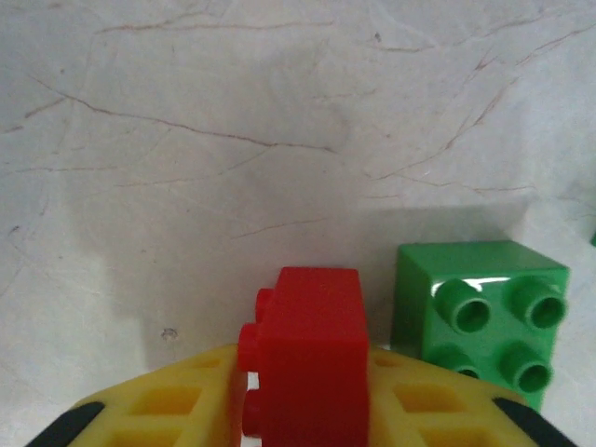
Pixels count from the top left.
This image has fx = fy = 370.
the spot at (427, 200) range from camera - 9 centimetres
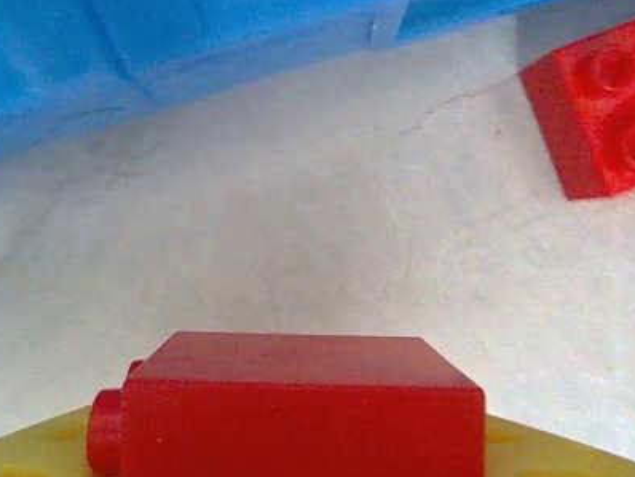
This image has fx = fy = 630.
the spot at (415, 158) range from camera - 14 centimetres
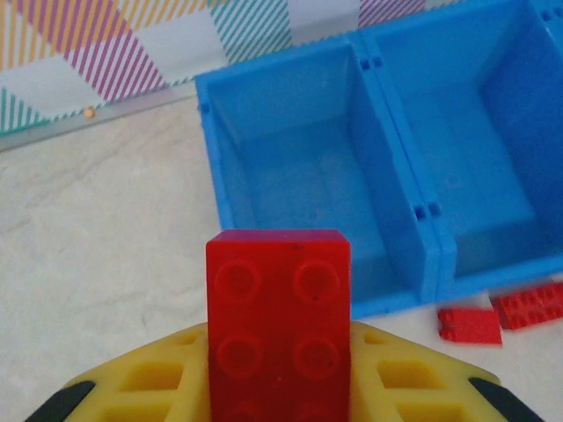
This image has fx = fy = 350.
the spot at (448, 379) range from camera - 6 centimetres
